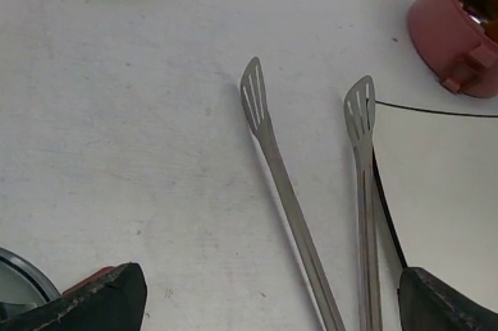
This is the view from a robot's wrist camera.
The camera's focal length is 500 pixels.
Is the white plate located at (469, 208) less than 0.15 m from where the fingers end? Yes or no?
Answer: No.
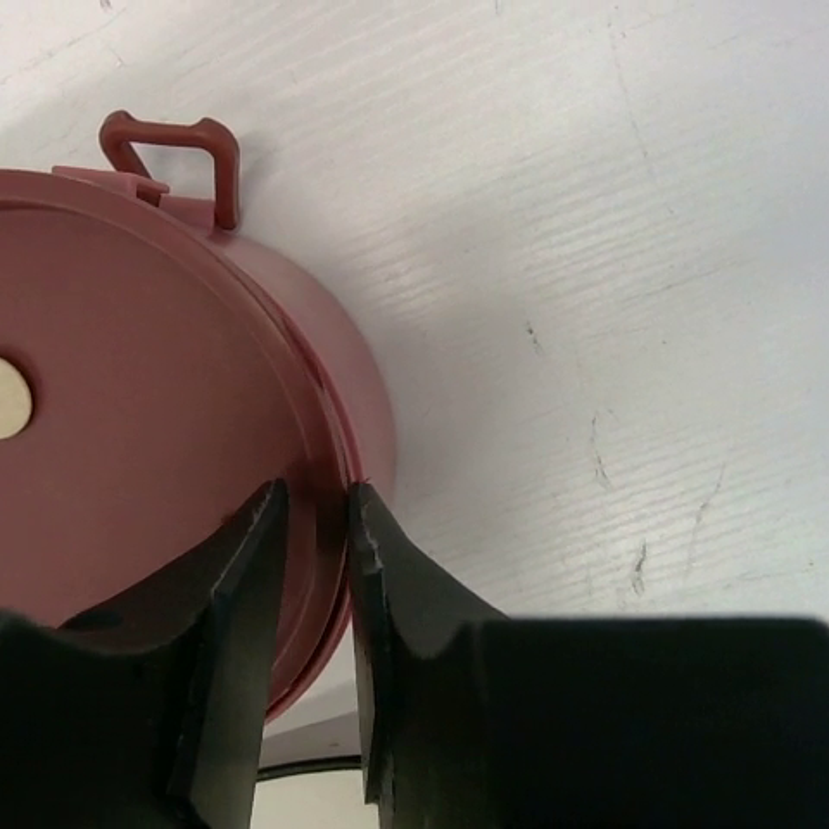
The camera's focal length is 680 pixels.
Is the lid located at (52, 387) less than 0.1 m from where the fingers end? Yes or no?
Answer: Yes.
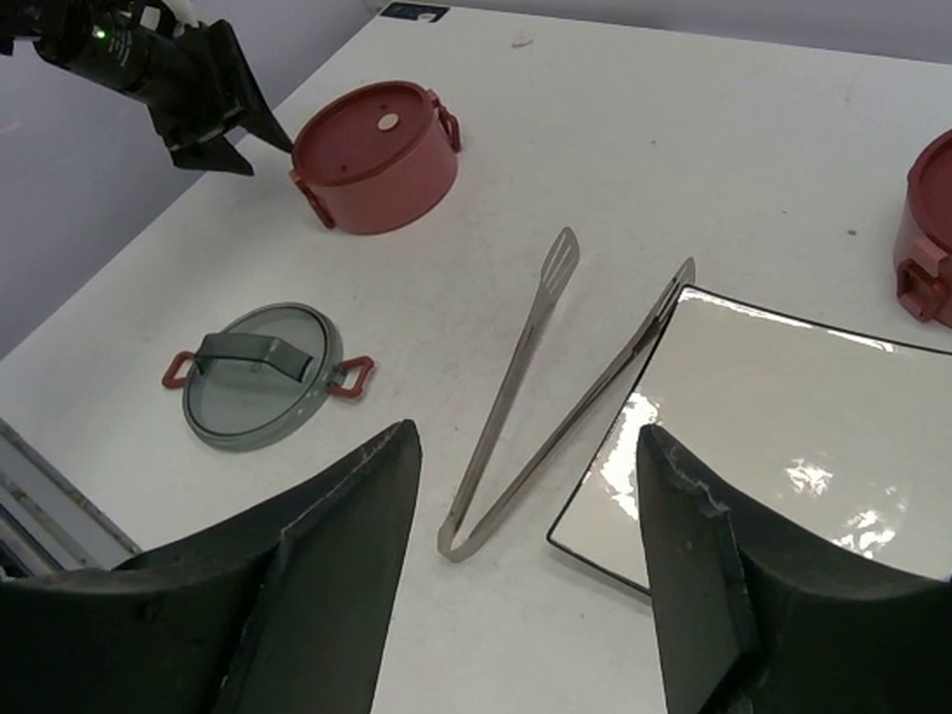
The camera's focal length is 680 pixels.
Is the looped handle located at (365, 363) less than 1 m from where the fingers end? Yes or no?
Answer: Yes.
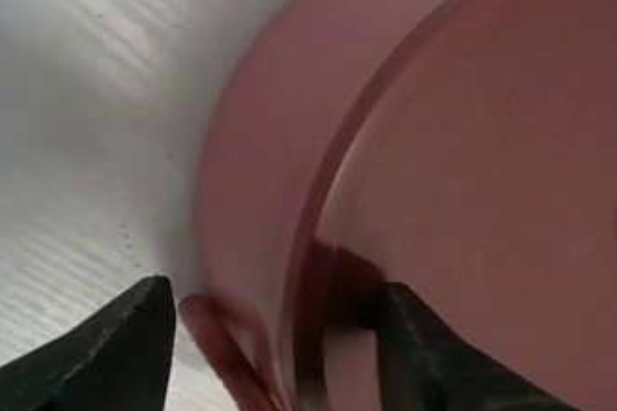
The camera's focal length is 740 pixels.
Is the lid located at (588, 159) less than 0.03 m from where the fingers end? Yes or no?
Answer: No.
